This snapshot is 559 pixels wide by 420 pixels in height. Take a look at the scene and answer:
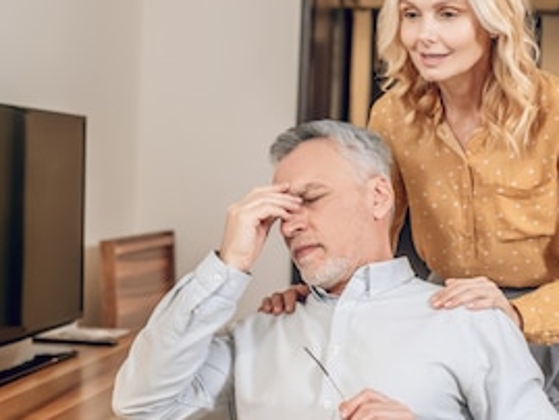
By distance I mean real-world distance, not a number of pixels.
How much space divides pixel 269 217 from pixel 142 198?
3.11 metres

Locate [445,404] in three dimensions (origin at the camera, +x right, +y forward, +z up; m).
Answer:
(0.23, 1.74, -0.27)

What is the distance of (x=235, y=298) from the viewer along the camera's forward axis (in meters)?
1.72

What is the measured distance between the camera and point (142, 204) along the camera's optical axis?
15.8 ft

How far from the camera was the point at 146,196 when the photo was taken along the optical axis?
189 inches

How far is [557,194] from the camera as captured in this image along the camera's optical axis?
2.25m

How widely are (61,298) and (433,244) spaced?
1.23m

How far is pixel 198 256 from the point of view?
4.80m

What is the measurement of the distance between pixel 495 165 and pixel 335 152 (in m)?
0.50

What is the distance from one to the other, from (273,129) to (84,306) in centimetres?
131

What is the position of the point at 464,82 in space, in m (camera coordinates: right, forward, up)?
(0.32, 2.20, 0.22)

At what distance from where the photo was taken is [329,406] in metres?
1.73

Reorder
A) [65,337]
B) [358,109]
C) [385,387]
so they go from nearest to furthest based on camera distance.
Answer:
[385,387]
[65,337]
[358,109]

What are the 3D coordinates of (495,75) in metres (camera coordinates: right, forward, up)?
(0.37, 2.14, 0.23)

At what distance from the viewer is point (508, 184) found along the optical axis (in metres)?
2.24

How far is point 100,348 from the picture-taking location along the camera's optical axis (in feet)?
11.2

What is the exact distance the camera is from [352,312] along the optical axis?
1.81m

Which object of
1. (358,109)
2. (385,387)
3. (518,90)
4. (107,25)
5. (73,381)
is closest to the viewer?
(385,387)

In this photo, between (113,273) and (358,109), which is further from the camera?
(358,109)

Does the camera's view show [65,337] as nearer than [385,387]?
No

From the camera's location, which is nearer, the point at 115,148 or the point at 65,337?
the point at 65,337

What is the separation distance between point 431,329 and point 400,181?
62cm

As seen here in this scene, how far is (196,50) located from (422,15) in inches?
109
